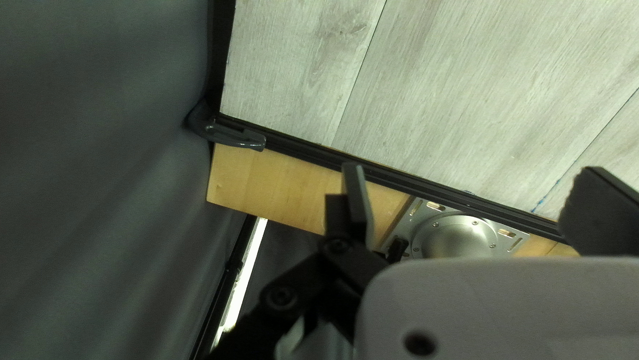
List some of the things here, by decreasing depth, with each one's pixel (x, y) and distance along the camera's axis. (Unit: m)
1. dark gray clamp: [201, 119]; 0.459 m
2. gray curtain: [112, 246]; 0.330 m

